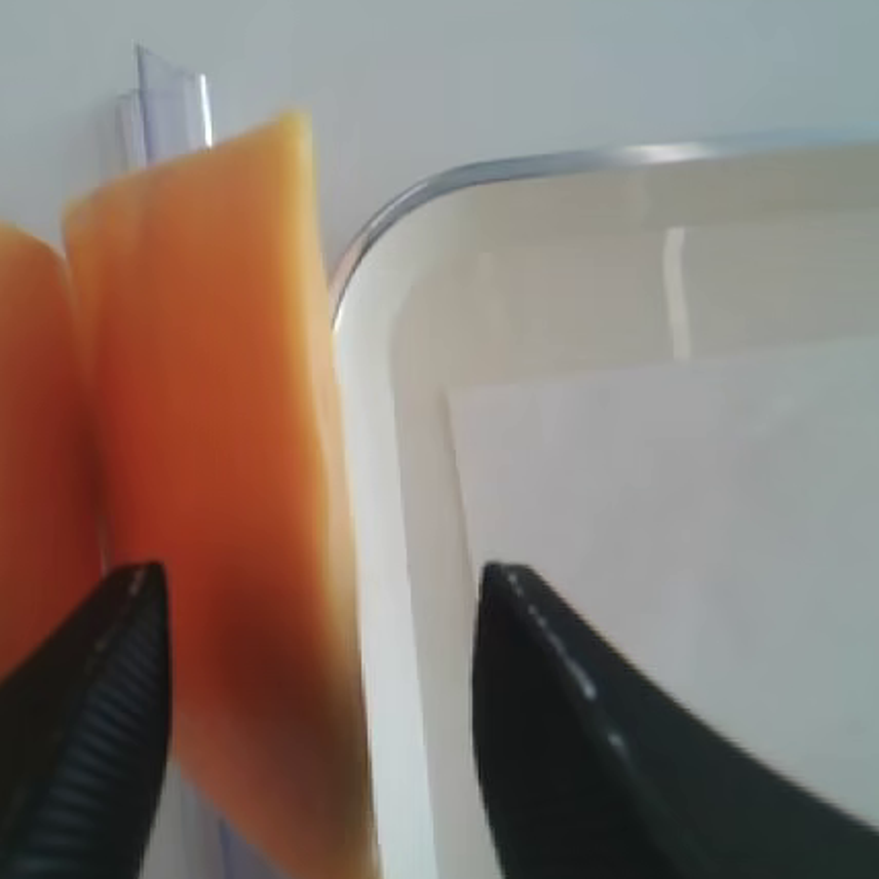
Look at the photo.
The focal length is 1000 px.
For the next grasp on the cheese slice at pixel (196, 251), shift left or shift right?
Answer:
left
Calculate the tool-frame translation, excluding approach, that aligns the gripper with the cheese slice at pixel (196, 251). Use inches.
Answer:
left: 0.6 in, up: 1.6 in
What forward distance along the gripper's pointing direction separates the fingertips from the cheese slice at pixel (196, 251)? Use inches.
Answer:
0.3 in
